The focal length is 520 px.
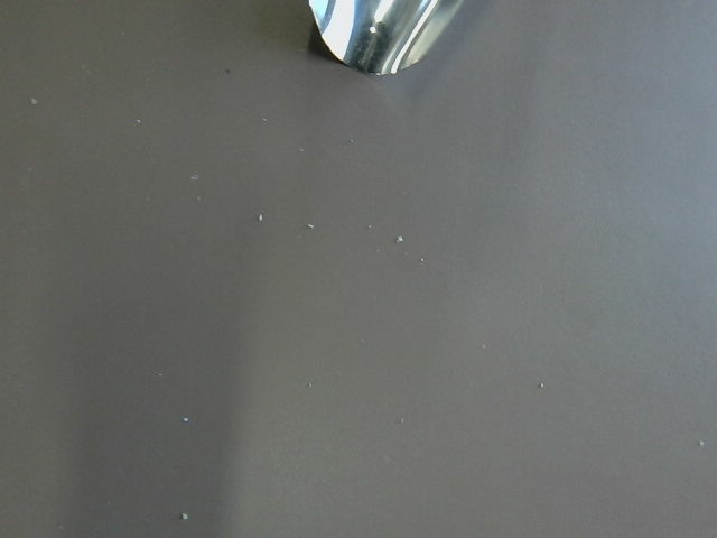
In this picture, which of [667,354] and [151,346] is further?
[667,354]

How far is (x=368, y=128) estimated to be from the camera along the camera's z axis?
0.299 metres

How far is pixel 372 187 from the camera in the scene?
0.301 metres

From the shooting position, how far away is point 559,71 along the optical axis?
306 millimetres

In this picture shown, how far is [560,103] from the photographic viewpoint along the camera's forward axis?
0.307 m

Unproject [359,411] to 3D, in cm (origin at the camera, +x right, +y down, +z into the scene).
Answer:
(-0.1, 8.5, 30.6)

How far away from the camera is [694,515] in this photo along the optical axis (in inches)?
12.75

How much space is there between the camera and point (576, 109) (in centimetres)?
30.8

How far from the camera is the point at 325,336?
0.302 metres

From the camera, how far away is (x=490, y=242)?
0.307 meters

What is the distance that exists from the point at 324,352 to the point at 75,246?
5.98 inches

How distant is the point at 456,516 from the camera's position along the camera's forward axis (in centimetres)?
31.3

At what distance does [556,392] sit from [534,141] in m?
0.151

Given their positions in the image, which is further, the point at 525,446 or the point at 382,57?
the point at 525,446

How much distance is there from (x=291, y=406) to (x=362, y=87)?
18.9cm

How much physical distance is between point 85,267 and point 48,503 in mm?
137

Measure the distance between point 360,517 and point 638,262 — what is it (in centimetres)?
22.7

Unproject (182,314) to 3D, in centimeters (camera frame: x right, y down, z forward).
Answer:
(-10.1, 2.7, 29.6)

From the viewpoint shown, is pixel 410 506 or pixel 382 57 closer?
pixel 382 57

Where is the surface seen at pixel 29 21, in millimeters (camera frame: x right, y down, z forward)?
(-182, -135, 283)

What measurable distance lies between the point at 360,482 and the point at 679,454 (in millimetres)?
200
